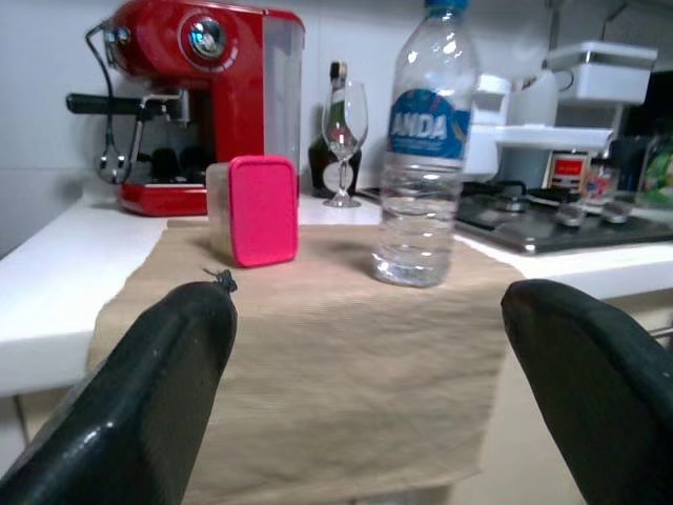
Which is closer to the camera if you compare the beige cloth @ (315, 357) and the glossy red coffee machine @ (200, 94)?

the beige cloth

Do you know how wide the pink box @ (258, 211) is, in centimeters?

8.0 centimeters

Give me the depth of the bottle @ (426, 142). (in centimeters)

29.4 centimeters

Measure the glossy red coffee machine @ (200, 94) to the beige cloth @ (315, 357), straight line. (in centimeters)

44.3 centimeters

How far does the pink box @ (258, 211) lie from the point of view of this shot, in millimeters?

351 millimeters

